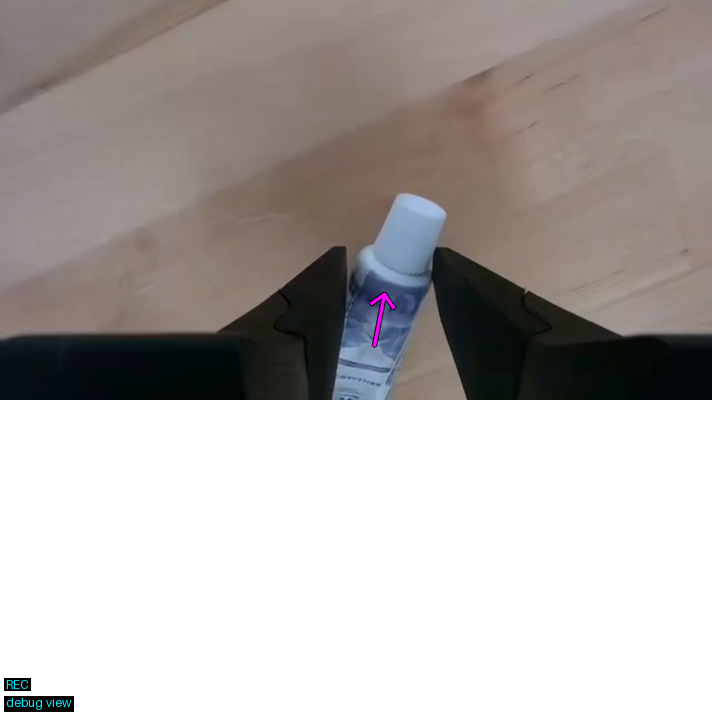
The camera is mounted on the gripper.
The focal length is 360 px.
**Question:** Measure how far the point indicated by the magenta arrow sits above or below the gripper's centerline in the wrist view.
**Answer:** Down 0.005 m.

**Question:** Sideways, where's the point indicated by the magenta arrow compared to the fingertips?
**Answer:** Left 0.003 m.

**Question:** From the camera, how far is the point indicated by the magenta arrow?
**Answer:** 0.103 m.

